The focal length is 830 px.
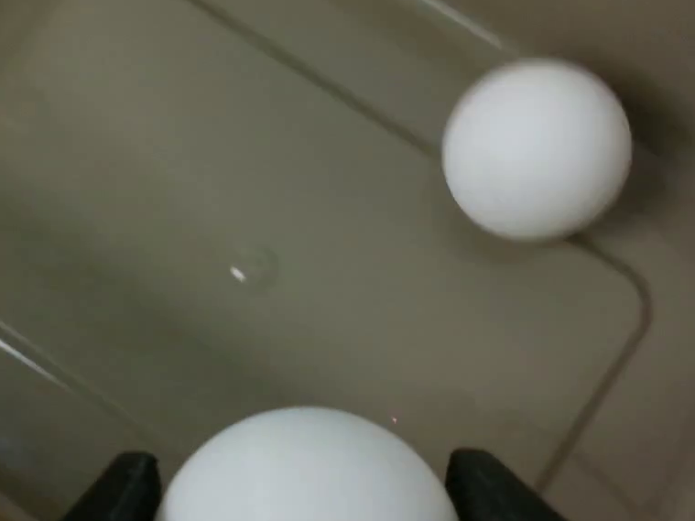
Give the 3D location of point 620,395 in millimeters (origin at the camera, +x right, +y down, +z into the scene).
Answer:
(77, 38, 245)

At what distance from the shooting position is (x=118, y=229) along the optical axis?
25.7 cm

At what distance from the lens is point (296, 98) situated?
268 mm

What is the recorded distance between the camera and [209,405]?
24.8 centimetres

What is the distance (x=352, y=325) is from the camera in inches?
10.04

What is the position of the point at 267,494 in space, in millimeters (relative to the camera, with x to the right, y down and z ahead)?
(-9, 27, 96)

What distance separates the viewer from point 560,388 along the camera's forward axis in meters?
0.249

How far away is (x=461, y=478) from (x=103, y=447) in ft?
0.531

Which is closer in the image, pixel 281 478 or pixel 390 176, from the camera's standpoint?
pixel 281 478

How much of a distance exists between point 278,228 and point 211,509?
168mm

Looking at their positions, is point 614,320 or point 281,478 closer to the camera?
point 281,478

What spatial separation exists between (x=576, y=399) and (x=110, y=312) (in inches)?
5.57

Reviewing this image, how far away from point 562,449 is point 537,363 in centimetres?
2.5

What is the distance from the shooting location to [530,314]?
0.825 ft

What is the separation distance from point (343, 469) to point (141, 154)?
0.185m

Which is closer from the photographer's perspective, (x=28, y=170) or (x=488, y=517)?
(x=488, y=517)

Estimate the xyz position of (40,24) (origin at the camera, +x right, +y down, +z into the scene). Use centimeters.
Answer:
(-10.1, -7.8, 26.8)

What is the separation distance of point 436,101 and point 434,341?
0.076 meters

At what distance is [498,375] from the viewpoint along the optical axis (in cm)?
25.1

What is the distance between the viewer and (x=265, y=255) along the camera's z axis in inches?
10.16

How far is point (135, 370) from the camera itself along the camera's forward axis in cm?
24.8
